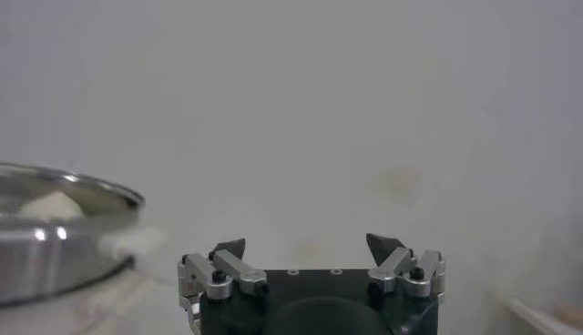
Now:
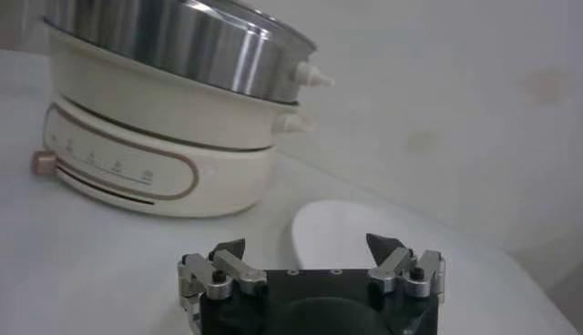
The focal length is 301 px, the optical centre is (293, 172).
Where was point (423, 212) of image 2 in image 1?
hidden
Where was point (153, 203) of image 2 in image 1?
out of view
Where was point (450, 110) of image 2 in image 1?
[325, 216]
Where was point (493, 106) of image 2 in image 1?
[361, 207]
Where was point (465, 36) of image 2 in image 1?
[321, 149]
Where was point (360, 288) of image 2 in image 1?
on the gripper
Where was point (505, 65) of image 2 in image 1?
[361, 171]
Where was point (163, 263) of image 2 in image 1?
out of view
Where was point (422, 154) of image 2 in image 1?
[309, 263]
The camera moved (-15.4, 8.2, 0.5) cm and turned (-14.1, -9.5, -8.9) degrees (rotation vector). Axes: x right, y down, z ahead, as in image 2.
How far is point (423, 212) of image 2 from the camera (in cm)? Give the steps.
In image 1: hidden, so can't triangulate
Depth by eye ~ 66.2 cm
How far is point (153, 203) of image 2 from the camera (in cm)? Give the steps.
In image 1: out of view, so can't triangulate
Depth by eye ~ 30.1 cm
